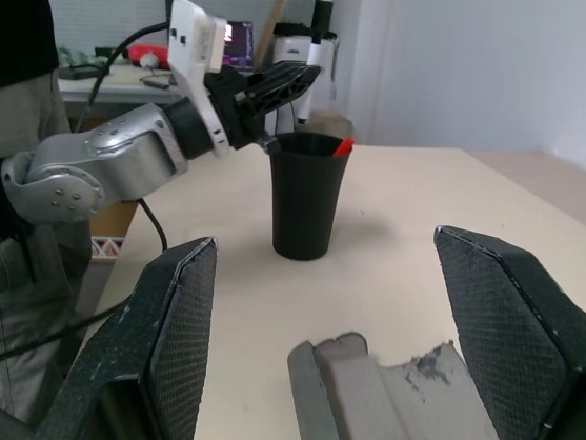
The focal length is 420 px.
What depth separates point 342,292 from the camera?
388 millimetres

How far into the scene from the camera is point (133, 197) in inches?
12.44

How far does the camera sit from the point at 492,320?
0.250 feet

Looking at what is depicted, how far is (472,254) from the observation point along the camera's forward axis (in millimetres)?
84

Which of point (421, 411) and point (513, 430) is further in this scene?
point (421, 411)

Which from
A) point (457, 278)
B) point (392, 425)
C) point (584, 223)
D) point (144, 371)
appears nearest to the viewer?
point (144, 371)

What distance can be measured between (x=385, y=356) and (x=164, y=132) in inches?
9.37

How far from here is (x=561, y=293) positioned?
6.8cm

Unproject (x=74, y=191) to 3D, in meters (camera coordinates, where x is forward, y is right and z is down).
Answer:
(0.300, -0.160, -0.021)

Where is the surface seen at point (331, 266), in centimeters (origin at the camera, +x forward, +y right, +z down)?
(42.4, 4.0, 4.8)

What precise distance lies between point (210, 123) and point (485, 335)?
0.889ft

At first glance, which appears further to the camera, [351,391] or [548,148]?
[548,148]

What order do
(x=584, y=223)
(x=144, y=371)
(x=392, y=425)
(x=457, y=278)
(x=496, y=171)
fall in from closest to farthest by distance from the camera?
(x=144, y=371)
(x=457, y=278)
(x=392, y=425)
(x=584, y=223)
(x=496, y=171)

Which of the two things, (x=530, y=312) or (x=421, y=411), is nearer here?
(x=530, y=312)

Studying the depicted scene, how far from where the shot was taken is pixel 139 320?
64 millimetres

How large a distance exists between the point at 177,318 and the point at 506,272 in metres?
0.057

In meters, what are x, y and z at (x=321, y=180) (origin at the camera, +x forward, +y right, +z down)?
(0.376, 0.026, -0.035)

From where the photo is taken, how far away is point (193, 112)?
1.035 ft

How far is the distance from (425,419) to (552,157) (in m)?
0.766

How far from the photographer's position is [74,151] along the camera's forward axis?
304 mm

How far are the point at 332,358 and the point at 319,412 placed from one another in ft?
0.156

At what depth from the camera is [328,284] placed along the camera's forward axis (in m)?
0.397

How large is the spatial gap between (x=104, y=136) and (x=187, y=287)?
0.882 ft
